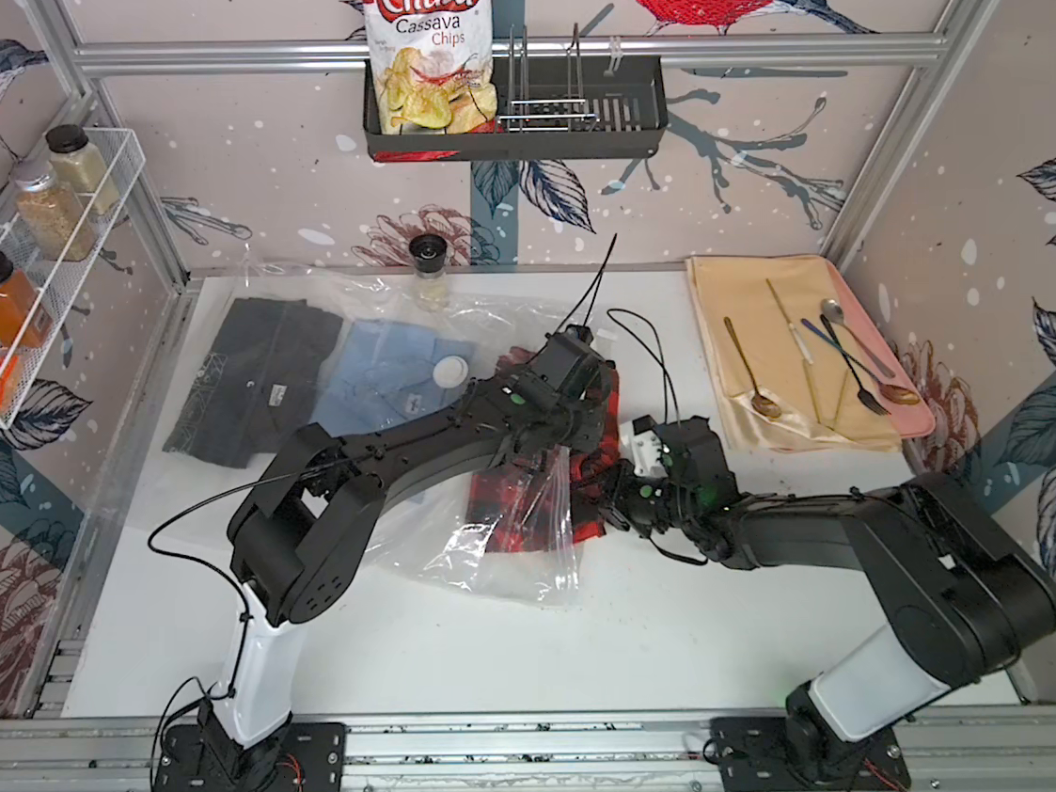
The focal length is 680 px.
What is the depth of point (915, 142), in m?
1.044
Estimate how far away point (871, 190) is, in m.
1.127
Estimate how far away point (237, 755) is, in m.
0.626
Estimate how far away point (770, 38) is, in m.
0.972
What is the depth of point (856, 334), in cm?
113.0
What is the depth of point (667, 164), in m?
1.152
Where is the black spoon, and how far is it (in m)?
(873, 403), 1.043 m
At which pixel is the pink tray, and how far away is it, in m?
(911, 413), 1.024 m
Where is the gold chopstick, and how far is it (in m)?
(800, 340), 1.123 m
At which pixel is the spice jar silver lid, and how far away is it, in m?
(55, 225), 0.775 m
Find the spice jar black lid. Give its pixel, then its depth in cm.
(77, 164), 82.0 cm
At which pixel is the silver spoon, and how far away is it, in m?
(832, 311), 1.154 m
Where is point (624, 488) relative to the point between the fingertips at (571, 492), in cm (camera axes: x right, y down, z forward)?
5.2, -2.6, -8.9
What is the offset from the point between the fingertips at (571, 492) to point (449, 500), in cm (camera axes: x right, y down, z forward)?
-16.6, 1.8, 2.7
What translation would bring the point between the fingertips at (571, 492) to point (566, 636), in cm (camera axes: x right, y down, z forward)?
-1.9, 15.4, -8.8
